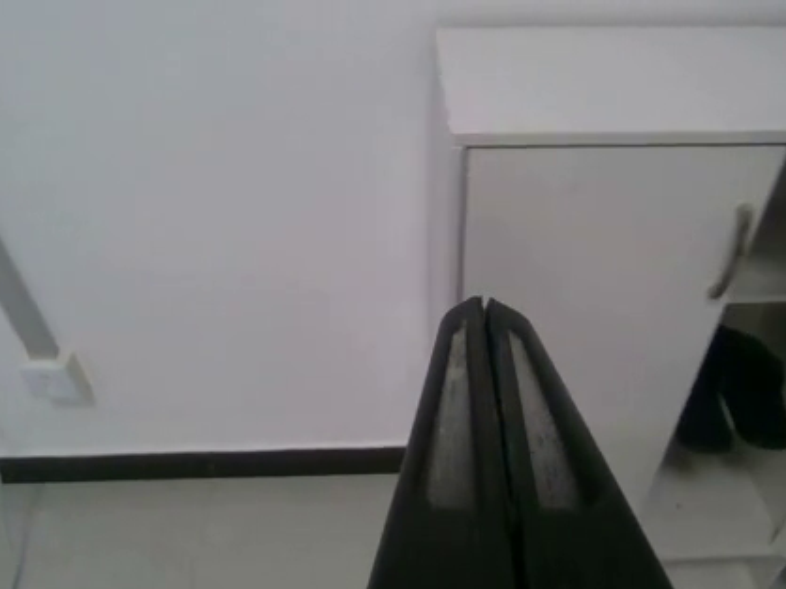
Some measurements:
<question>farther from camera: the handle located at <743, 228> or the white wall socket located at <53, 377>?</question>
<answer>the white wall socket</answer>
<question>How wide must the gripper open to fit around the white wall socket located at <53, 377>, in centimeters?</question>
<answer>approx. 7.9 centimeters</answer>
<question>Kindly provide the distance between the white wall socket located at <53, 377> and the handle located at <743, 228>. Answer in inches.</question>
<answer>approx. 33.1 inches</answer>
